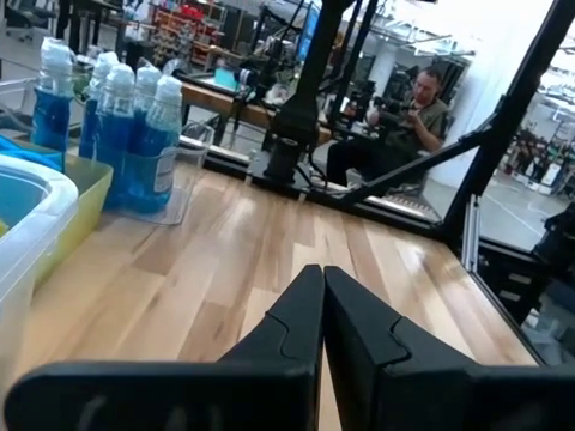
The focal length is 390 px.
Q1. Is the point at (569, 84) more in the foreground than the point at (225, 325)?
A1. no

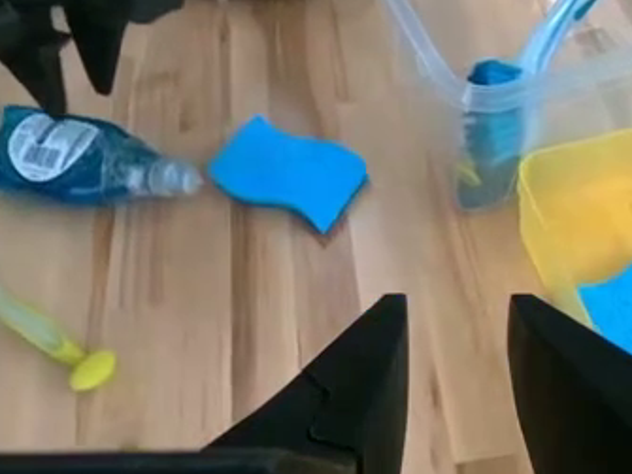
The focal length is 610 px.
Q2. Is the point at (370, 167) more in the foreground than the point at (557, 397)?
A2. no

